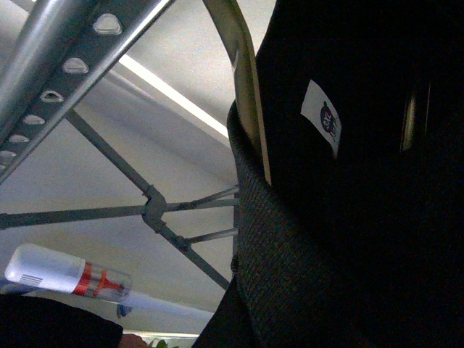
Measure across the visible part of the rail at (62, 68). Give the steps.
Real size ≈ 6.8 cm
Edge pixels: (22, 31), (87, 92)
Size in the image = √((87 − 22)² + (92 − 31)²) = 89 px
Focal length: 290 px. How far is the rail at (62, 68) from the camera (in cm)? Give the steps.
Distance = focal length × real size / size in the image = 290 × 6.8 / 89 = 22.2 cm
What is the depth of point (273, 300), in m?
0.06
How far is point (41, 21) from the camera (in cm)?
17.5
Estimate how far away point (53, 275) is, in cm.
74.4
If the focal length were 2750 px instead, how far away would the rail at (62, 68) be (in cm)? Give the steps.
Distance = focal length × real size / size in the image = 2750 × 6.8 / 89 = 210.1 cm
